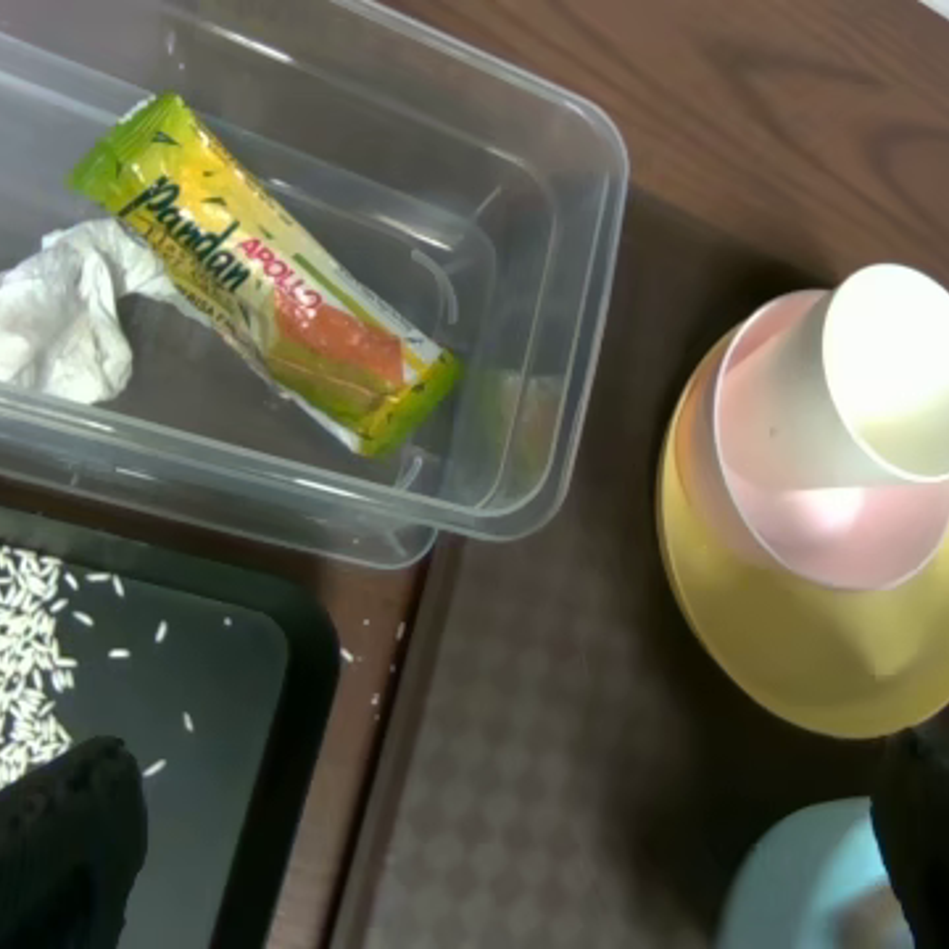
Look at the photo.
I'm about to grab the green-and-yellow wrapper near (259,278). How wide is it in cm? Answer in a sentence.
I'd estimate 4cm.

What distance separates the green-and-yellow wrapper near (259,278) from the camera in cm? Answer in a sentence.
The green-and-yellow wrapper near (259,278) sits about 29cm away.

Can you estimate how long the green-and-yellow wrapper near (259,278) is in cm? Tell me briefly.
Around 14cm long.

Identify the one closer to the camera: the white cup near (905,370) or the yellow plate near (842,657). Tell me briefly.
Looks like the white cup.

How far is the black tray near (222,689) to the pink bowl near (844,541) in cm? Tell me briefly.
About 25cm, straight-line.

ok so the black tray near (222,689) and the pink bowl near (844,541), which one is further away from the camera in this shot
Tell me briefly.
The pink bowl.

